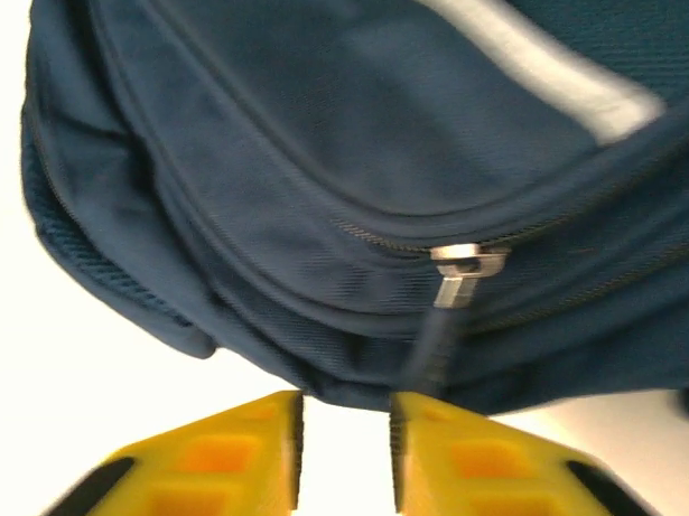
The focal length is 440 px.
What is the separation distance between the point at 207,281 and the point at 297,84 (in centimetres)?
6.4

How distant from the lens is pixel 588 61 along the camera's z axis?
83 mm

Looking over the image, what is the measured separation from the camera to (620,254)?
94 millimetres

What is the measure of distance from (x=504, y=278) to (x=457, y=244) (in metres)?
0.02

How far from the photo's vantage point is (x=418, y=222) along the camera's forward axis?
90mm

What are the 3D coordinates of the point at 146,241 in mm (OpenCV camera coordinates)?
(-65, -6, 144)

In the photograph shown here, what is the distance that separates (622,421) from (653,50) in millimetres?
120

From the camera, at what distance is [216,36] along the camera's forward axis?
120 mm

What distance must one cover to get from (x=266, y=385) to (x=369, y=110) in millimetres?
138

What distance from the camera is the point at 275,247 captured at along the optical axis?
0.392ft

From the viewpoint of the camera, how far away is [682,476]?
0.14 meters

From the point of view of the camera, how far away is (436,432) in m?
0.07

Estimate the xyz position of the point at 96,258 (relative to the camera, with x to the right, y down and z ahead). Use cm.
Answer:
(-9.6, 0.0, 17.0)

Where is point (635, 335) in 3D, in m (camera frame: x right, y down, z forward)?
(0.068, 0.018, 0.103)

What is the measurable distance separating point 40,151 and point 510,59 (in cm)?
18.0

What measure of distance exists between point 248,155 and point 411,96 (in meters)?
0.05

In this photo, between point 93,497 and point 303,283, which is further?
point 303,283

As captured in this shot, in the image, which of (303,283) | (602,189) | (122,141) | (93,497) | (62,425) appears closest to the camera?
(93,497)

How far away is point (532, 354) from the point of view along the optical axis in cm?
10.3

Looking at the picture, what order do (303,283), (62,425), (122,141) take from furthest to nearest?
(62,425), (122,141), (303,283)

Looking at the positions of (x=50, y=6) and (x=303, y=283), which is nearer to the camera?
(x=303, y=283)

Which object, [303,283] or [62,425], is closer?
[303,283]

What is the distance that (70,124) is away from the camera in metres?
0.17
